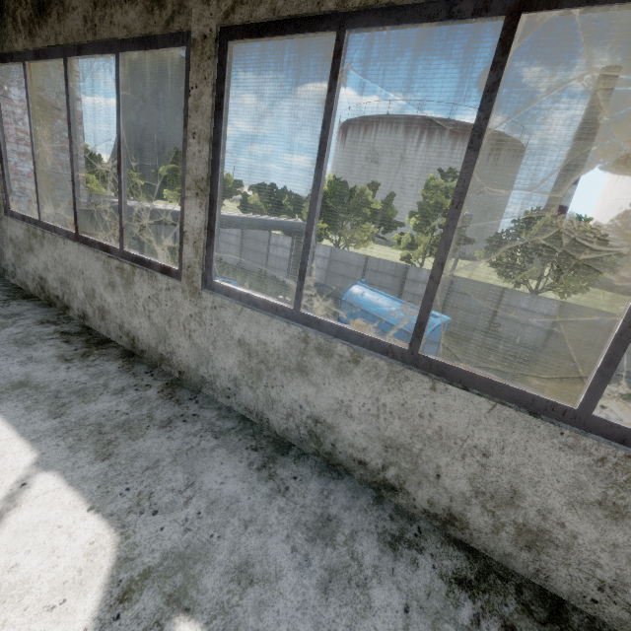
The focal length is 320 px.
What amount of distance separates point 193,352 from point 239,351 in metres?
0.48

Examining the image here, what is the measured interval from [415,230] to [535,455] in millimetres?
25982

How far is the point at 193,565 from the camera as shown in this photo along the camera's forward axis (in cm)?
132

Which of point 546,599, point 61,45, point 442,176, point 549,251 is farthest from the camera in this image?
point 442,176

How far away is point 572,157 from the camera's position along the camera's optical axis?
198 feet

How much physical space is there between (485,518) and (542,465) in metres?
0.41

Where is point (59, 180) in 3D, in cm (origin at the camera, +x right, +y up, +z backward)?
(-749, 394, -924)

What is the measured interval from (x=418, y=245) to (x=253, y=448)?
1093 inches

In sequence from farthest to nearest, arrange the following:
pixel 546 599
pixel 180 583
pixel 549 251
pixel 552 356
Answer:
1. pixel 549 251
2. pixel 552 356
3. pixel 546 599
4. pixel 180 583

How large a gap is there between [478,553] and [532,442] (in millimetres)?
688

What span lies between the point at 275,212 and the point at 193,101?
32.3 meters

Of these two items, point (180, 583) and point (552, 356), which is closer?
point (180, 583)

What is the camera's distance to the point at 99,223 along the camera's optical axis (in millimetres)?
8594

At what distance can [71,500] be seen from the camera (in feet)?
4.89

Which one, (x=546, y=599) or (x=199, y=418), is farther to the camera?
(x=199, y=418)

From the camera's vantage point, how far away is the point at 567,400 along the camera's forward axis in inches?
560

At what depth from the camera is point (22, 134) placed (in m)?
8.27

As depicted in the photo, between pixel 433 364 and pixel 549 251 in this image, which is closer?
pixel 433 364

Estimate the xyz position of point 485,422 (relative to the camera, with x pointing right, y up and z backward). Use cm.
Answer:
(79, -50, -147)

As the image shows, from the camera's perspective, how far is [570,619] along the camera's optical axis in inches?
54.1

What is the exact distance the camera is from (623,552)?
1.30 m

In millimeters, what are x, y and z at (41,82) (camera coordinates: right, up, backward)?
(-7195, 6132, -8297)

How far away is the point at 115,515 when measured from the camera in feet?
4.79
